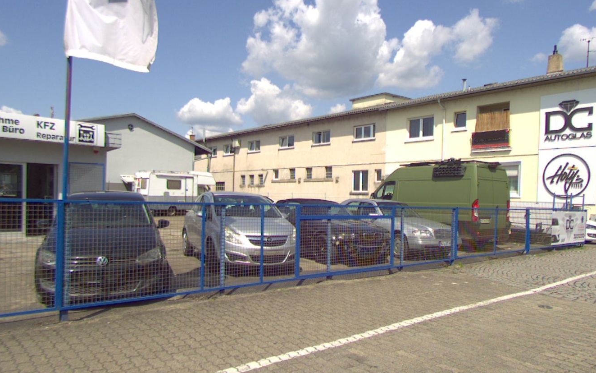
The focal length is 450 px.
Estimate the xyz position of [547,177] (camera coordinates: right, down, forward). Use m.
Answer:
(11.98, -0.39, 21.64)

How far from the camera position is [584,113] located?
20.6 metres

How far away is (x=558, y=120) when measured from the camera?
843 inches

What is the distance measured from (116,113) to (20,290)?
28.6 metres

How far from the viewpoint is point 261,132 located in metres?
39.7

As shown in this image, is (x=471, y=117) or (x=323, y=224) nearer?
(x=323, y=224)

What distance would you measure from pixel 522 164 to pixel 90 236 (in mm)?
22378

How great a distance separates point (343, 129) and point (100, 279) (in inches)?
1106

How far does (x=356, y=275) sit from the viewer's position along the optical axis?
803 centimetres

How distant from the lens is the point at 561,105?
69.9 ft

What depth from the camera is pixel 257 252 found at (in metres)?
7.58

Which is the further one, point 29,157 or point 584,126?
point 584,126

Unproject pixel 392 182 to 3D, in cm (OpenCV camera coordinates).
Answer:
(312, -10, 1481)

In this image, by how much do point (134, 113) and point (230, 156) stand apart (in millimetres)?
11515

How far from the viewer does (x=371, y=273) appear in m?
8.30

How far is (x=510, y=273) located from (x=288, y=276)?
4.65m

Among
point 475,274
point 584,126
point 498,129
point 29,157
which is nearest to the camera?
point 475,274

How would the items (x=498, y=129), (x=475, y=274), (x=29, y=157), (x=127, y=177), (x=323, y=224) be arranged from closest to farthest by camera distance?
1. (x=323, y=224)
2. (x=475, y=274)
3. (x=29, y=157)
4. (x=498, y=129)
5. (x=127, y=177)

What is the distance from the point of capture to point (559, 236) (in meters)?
13.8

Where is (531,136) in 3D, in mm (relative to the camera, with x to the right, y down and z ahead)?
(11565, -2371, 22333)

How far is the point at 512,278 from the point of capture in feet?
27.9

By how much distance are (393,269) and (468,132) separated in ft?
60.4

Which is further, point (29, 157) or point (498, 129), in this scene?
point (498, 129)
